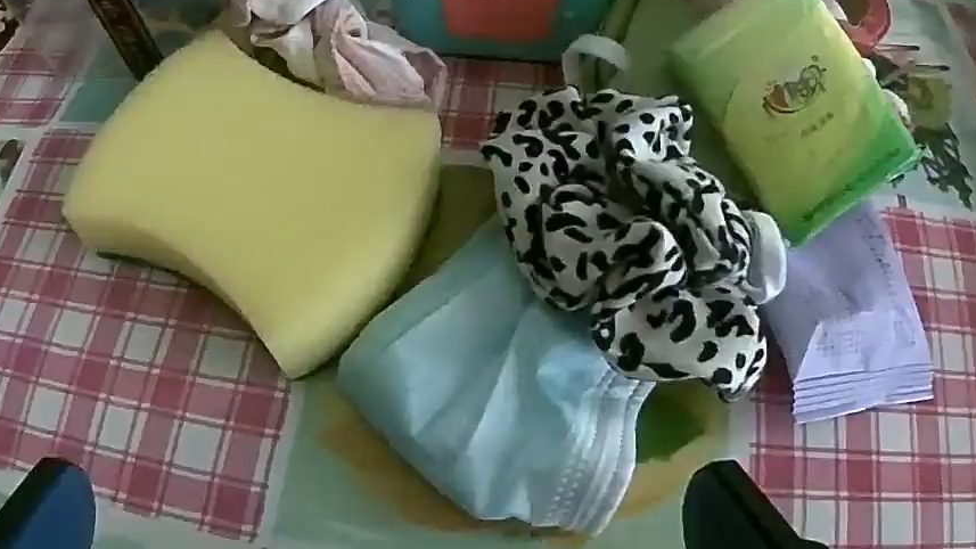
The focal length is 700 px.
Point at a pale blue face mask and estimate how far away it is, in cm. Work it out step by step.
Position in the image: (498, 395)
Edge pixels: (406, 295), (614, 511)
Apparent size = sqrt((614 - 406)^2 + (511 - 295)^2) = 300 px
True size: about 7.3 cm
Distance from the camera = focal length * true size / apparent size = 700 * 7.3 / 300 = 17.0 cm
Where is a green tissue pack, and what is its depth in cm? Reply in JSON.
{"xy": [808, 122], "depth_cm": 15.3}
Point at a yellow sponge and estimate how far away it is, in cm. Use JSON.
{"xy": [288, 199], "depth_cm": 17.8}
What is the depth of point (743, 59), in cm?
15.8
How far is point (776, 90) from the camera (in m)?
0.156
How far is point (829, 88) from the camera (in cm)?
14.9
